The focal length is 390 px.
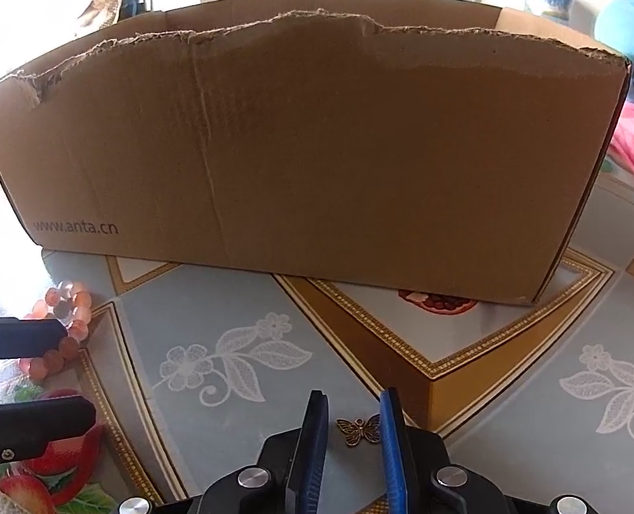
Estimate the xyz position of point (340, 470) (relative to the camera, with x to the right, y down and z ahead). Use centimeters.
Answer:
(0.7, 7.4, 12.1)

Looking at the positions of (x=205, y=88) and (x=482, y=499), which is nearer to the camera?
(x=482, y=499)

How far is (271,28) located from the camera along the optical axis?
0.113 metres

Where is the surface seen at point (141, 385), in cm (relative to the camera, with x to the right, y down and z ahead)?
(-7.8, 5.3, 15.1)

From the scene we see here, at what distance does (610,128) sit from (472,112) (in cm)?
5.2

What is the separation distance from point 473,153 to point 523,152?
1.8cm

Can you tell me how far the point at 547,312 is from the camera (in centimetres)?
16.4

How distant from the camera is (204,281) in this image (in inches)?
7.69

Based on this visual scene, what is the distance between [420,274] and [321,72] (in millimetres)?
99

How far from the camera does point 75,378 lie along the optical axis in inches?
6.08

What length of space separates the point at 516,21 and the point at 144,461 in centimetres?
33.7

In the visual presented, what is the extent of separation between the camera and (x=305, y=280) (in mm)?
192

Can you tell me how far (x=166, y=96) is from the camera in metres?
0.137

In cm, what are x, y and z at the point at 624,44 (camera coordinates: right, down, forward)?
(37.9, -30.1, 33.1)

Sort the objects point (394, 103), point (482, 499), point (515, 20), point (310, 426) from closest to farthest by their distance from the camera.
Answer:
point (482, 499) < point (310, 426) < point (394, 103) < point (515, 20)

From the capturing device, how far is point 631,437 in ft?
0.340

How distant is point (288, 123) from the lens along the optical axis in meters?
0.136

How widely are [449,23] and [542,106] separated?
0.738 feet

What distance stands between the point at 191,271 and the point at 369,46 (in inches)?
5.63

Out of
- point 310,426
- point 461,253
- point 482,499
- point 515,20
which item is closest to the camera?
point 482,499

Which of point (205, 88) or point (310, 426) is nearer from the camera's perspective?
point (310, 426)

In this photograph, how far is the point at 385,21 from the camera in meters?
0.287

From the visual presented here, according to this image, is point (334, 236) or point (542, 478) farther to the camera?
point (334, 236)
